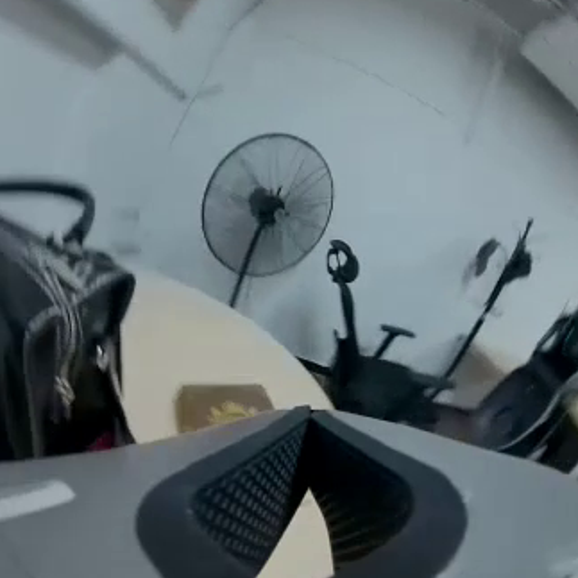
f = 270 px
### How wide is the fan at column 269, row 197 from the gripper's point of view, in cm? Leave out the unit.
75.9

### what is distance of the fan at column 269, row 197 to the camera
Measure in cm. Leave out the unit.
137.8

